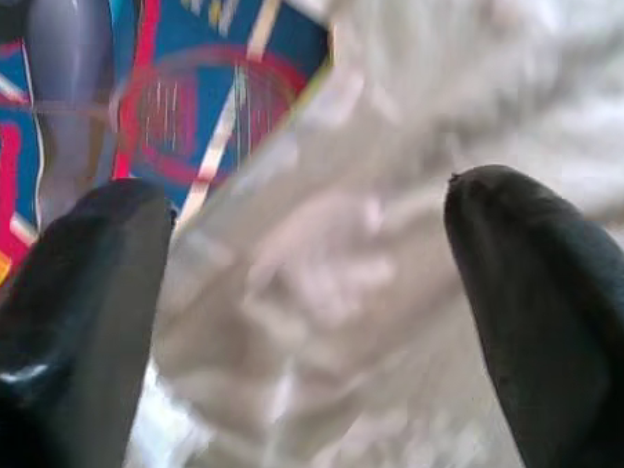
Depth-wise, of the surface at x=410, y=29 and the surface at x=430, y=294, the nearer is the surface at x=430, y=294.
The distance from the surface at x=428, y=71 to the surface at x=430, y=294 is 78 mm.
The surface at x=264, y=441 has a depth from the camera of 146 mm.
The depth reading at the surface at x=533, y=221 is 75 mm.
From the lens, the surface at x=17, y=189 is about 134 mm away.
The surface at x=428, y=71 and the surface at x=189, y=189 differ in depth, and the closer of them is the surface at x=189, y=189.
